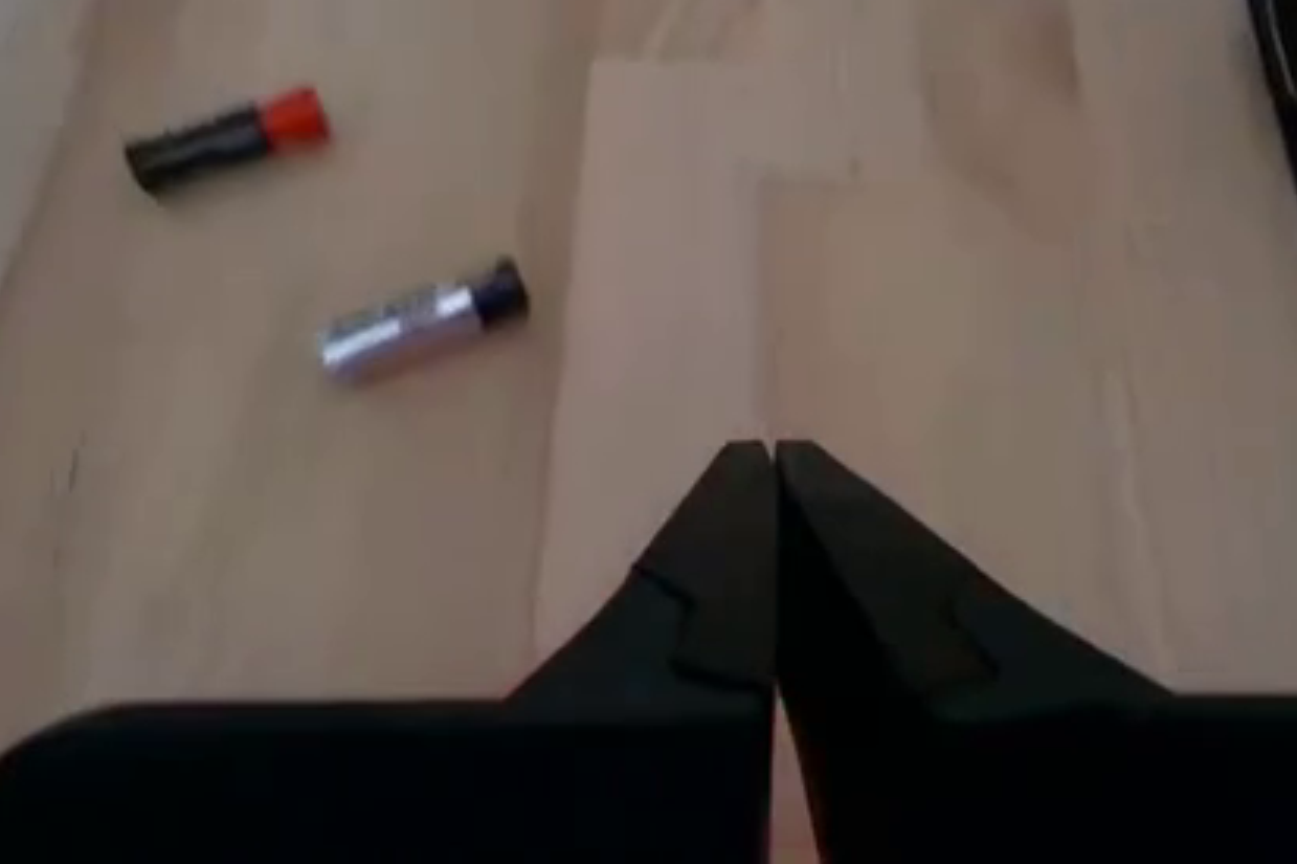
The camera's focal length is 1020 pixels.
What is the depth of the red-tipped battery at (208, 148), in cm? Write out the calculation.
Actual span ≈ 4.8 cm
Edge pixels: (134, 173), (325, 111)
Span in the image = sqrt((325 - 134)^2 + (173 - 111)^2) = 201 px
Depth = focal length * actual span / span in the image = 1020 * 4.8 / 201 = 24.4 cm
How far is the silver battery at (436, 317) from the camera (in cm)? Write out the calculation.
Actual span ≈ 4.8 cm
Edge pixels: (320, 362), (522, 284)
Span in the image = sqrt((522 - 320)^2 + (362 - 284)^2) = 217 px
Depth = focal length * actual span / span in the image = 1020 * 4.8 / 217 = 22.6 cm
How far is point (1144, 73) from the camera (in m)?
0.284
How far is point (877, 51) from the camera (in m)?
0.283
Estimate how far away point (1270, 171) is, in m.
0.271
